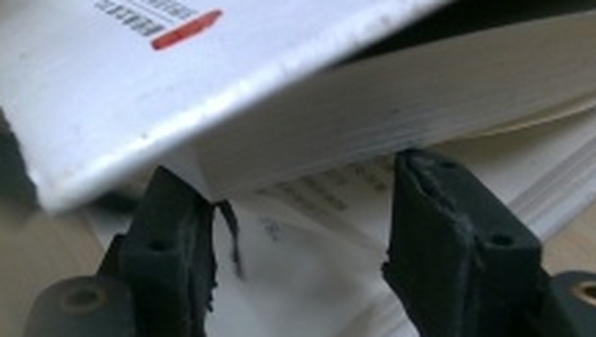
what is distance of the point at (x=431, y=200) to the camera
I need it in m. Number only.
0.084
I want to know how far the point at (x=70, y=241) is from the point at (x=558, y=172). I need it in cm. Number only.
12.4
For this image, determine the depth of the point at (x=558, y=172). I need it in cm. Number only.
14.4
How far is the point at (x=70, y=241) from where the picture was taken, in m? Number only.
0.158
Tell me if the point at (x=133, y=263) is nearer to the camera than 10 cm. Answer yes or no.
Yes.
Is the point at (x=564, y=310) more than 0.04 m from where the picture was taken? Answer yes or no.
Yes.
